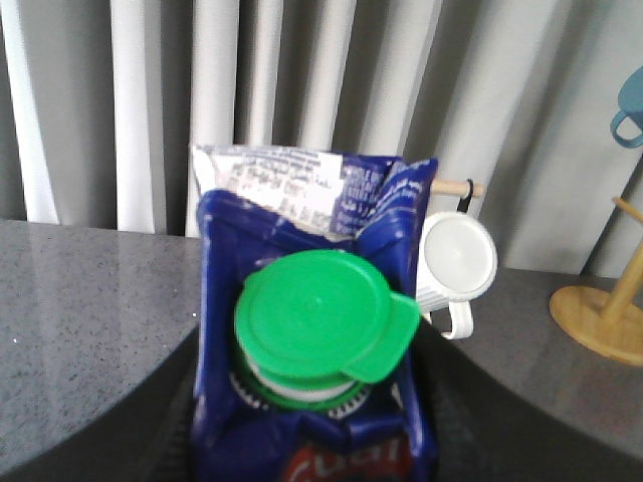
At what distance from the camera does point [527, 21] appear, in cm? The camera is 51.9 centimeters from point [527, 21].
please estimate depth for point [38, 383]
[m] 0.409 meters or so.
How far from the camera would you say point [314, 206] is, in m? Point [314, 206] sits about 0.105 meters away.
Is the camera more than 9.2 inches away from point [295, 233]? no
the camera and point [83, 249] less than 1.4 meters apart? yes
